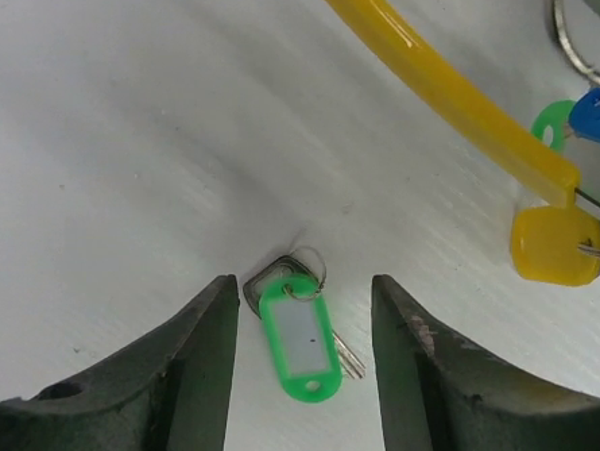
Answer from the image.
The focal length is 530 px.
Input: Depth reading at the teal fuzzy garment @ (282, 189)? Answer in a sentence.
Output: I can't find the teal fuzzy garment in this picture.
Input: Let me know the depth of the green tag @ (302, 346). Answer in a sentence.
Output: The camera's distance to the green tag @ (302, 346) comes out to 0.181 m.
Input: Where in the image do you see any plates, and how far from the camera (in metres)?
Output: This photo doesn't show any plates.
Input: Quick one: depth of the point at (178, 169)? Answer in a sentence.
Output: The point at (178, 169) sits 0.167 m from the camera.
